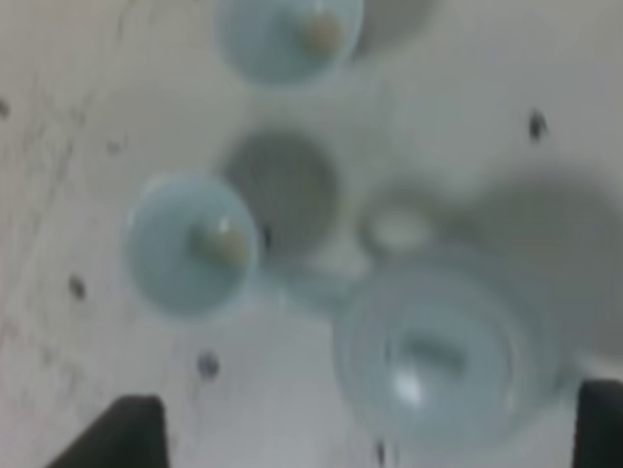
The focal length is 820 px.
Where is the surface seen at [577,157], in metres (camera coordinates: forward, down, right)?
(0.287, -0.027, 0.094)

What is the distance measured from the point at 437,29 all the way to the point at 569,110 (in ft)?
0.186

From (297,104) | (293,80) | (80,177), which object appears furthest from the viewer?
(80,177)

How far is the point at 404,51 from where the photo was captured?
307mm

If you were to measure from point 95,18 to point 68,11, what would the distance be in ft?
0.046

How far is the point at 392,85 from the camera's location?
309 mm

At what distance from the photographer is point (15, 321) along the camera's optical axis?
375 millimetres

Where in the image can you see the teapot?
[442, 357]

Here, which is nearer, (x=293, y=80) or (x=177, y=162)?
(x=293, y=80)

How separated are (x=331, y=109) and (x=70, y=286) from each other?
14.1 cm

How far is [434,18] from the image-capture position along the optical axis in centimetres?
30.3

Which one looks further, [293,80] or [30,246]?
[30,246]

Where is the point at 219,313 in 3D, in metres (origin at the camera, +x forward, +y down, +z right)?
(0.291, 0.028, -0.032)

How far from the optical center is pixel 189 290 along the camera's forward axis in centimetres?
31.3

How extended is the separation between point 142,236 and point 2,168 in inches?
4.09

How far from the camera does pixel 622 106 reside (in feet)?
0.924

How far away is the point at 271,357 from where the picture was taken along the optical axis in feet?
1.089

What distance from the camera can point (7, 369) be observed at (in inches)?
14.87
